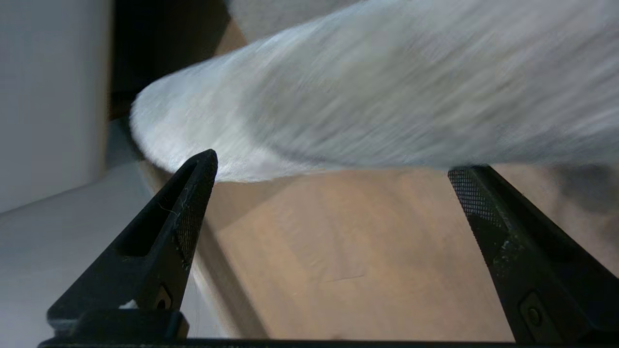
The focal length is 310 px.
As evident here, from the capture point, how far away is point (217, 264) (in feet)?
2.14

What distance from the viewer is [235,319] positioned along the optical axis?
64.1 cm

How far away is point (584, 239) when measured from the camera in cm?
19.4

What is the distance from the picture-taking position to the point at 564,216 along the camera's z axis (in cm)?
20.1

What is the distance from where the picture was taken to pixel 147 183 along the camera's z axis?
627mm
